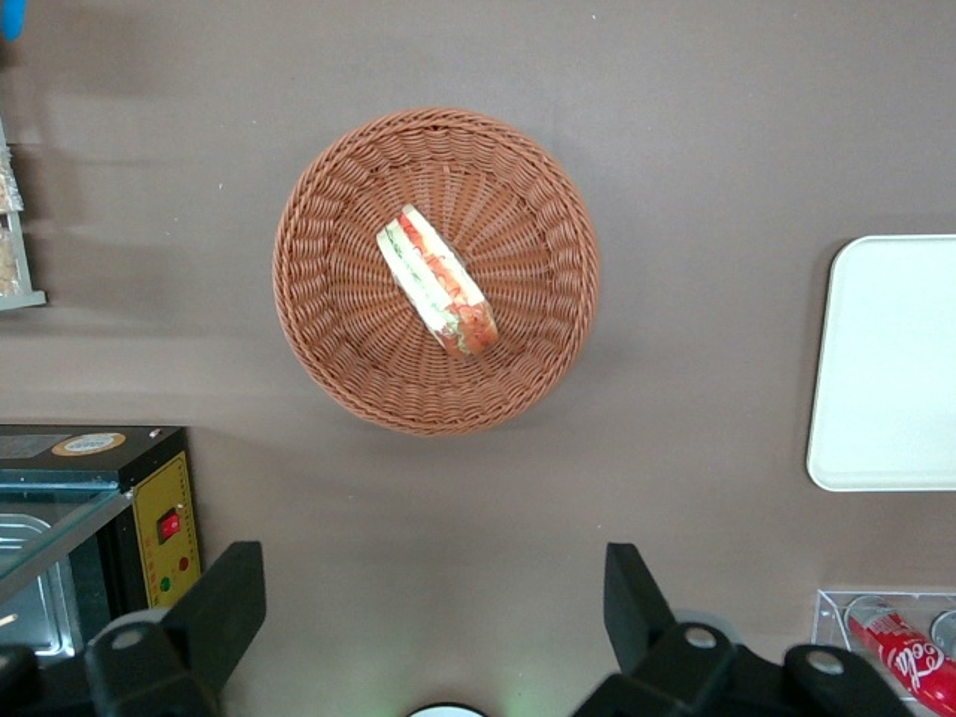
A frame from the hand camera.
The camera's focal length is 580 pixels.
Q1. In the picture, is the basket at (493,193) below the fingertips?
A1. No.

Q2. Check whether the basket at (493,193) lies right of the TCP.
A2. Yes

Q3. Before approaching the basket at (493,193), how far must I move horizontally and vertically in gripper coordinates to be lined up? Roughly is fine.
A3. Move the gripper 3 centimetres right and 15 centimetres up.

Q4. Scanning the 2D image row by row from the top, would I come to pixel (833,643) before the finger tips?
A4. No.

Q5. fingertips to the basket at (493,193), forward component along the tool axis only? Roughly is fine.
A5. 41 centimetres from the fingertips.

